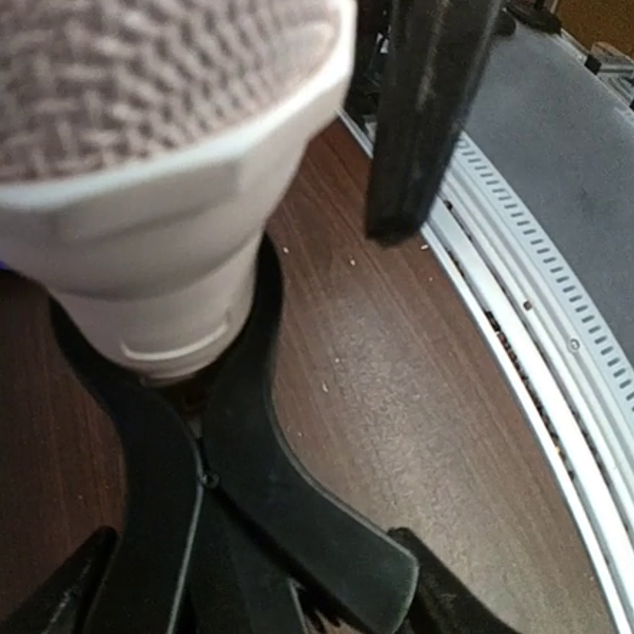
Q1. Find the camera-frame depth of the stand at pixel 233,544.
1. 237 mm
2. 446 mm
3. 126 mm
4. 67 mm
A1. 4

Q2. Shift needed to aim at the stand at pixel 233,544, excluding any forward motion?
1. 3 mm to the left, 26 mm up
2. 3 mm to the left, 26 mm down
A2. 1

